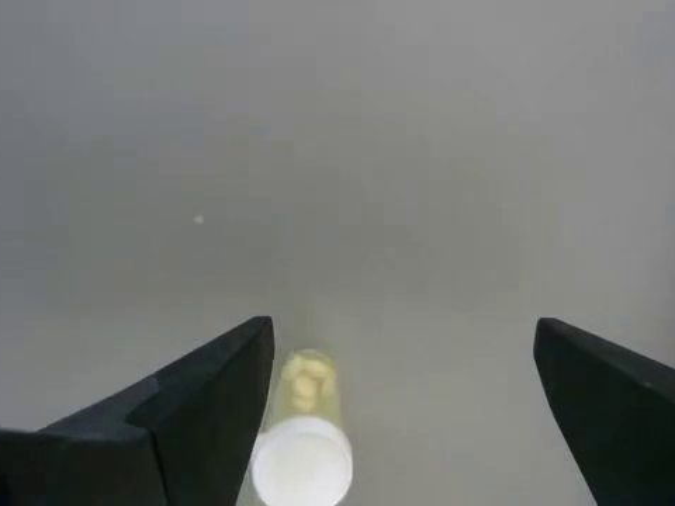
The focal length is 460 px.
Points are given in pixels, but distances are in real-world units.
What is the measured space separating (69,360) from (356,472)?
0.12m

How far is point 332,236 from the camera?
16.4cm

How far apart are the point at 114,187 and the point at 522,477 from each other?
0.631 ft

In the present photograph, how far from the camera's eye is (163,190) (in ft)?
0.54

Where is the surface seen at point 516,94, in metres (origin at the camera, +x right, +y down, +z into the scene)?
(0.059, -0.052, 0.147)

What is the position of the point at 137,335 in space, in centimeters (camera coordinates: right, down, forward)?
(-7.6, 3.1, 17.7)

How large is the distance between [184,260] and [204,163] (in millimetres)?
36

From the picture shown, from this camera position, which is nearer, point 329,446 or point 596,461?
point 596,461

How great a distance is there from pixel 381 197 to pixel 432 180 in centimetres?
1.8

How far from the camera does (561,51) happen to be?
0.468 ft

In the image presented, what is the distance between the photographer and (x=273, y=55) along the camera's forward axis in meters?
0.15

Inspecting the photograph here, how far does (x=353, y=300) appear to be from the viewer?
6.63 inches

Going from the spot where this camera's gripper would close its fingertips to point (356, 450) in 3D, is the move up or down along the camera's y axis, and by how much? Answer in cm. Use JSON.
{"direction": "down", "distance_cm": 6.0}

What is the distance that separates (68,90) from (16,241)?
0.192ft

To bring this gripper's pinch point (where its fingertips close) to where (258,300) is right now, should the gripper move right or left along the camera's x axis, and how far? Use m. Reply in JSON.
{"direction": "left", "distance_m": 0.046}

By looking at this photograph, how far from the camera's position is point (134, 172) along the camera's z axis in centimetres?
16.3

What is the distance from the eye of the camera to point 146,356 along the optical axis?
0.18m

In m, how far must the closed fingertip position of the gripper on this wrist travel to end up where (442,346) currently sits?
0.07

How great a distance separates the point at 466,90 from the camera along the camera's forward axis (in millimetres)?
148

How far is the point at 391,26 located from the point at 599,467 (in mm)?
132

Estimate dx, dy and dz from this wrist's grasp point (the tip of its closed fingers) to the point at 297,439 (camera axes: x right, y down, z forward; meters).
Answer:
(-0.027, 0.028, 0.009)

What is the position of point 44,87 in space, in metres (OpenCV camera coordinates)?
(-0.098, -0.055, 0.158)

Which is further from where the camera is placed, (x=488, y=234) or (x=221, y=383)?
(x=488, y=234)

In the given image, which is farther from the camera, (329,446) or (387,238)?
(387,238)

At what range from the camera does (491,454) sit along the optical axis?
17.9 cm

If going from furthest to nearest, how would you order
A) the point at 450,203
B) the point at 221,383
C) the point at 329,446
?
the point at 450,203 → the point at 329,446 → the point at 221,383

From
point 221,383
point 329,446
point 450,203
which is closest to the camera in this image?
point 221,383
